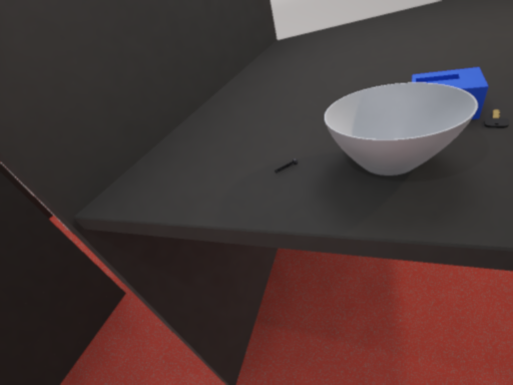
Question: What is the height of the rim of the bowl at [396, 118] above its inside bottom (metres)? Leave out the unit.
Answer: 0.069

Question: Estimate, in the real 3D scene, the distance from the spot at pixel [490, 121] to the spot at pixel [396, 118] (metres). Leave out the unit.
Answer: 0.119

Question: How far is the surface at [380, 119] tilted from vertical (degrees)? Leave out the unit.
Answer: 33

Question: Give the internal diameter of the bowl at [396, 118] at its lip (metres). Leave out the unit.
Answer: 0.146

